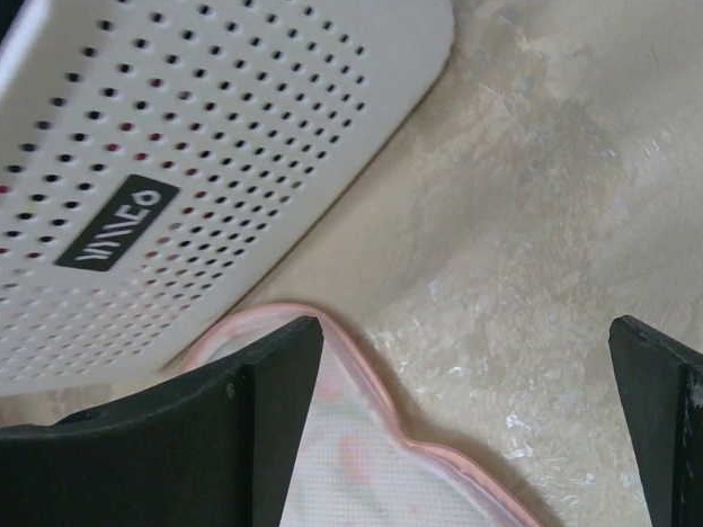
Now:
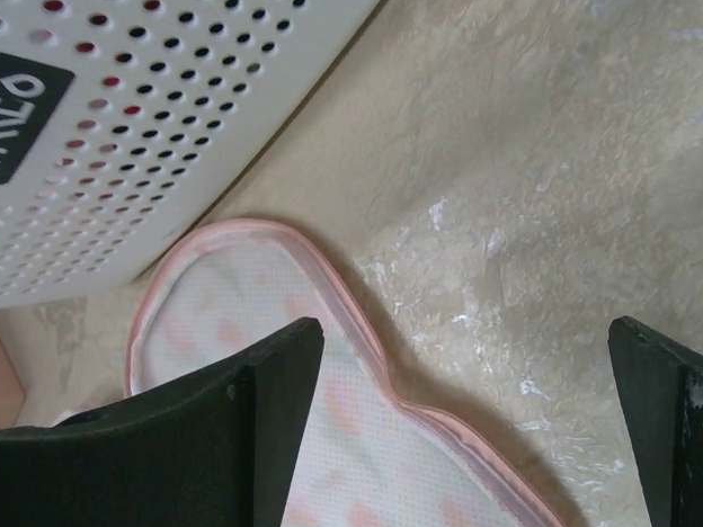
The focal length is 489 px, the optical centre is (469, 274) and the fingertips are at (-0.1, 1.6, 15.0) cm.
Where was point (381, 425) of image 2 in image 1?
[390, 470]
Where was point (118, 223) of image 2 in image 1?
[172, 308]
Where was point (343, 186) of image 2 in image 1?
[357, 273]
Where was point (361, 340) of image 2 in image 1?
[373, 395]
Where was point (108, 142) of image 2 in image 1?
[186, 239]
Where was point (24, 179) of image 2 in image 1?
[119, 267]
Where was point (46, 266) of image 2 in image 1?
[105, 347]
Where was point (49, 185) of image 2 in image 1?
[134, 273]
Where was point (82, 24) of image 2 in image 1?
[195, 156]
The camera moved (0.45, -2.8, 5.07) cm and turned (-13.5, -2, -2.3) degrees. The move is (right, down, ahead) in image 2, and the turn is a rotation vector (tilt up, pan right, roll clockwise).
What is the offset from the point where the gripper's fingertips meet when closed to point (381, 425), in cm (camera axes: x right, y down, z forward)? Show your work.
In image 1: (390, 470)
Lens distortion: small
Without the rotation = (390, 470) rotated by (13.5, 2, 2.3) degrees = (407, 342)
Parallax in y = 342 - 425 = -83 px
Pixels from centre = 342 - 274 = 68 px
Depth = (focal length · move down - pixels from centre · move ahead) / parallax = (489 · (-2.8) - 68 · 5.07) / (-83) = (-1369.2 - 344.76) / (-83) = -1713.96 / (-83) = 20.7 cm
Right of the camera = (x - centre x) · depth / focal length = (381 - 469) · 20.7 / 489 = -3.7 cm
Down from the camera = (y - centre y) · depth / focal length = (425 - 274) · 20.7 / 489 = 6.4 cm
From the fingertips = (right, down, depth) - fingertips = (-3.7, 6.4, 20.7) - (-0.1, 1.6, 15.0) = (-3.6, 4.8, 5.7) cm
Between the fingers? no
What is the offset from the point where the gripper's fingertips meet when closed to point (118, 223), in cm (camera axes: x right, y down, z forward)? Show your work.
In image 1: (172, 308)
Lens distortion: small
Without the rotation = (172, 308) rotated by (13.5, 2, 2.3) degrees = (192, 181)
Parallax in x = 192 - 118 = 74 px
Pixels from centre = 192 - 469 = -277 px
Depth = (focal length · move right - pixels from centre · move ahead) / parallax = (489 · 0.45 - (-277) · 5.07) / 74 = (220.05 - (-1404.39)) / 74 = 1624.44 / 74 = 22.0 cm
Right of the camera ≈ -16.1 cm
Down from the camera ≈ -2.3 cm
From the fingertips = (right, down, depth) - fingertips = (-16.1, -2.3, 22.0) - (-0.1, 1.6, 15.0) = (-16.0, -3.9, 7.0) cm
Between the fingers? no
